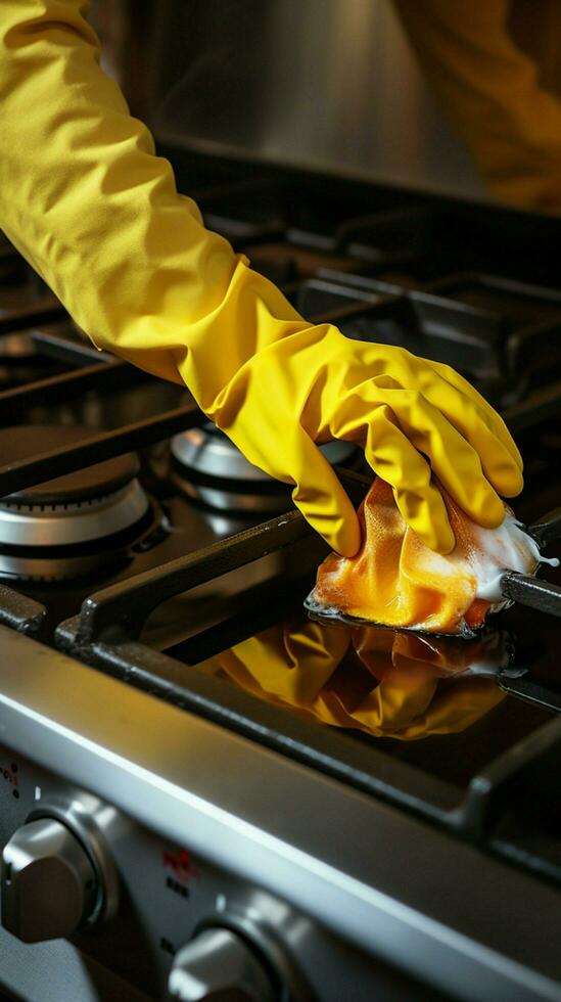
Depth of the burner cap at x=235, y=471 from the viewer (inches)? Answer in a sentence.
The range from the camera to the burner cap at x=235, y=471 is 38.0 inches.
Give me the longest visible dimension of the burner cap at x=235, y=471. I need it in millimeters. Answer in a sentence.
The object referred to as the burner cap at x=235, y=471 is roughly 85 millimeters long.
